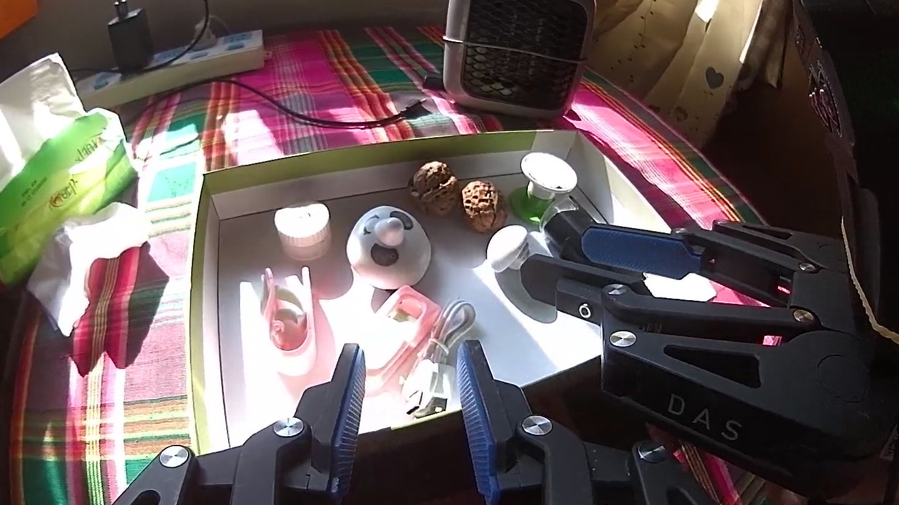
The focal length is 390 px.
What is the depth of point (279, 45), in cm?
41.0
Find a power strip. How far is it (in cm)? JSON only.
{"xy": [230, 55], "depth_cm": 33.1}
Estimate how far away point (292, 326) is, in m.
0.150
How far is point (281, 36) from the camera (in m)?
0.436
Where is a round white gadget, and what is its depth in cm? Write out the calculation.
Location: (303, 227)
Edge pixels: (300, 206), (308, 260)
Size in the image = √((308 - 300)² + (260 - 206)²) = 55 px
Real size ≈ 2.8 cm
Depth = focal length · real size / size in the image = 390 · 2.8 / 55 = 19.9 cm
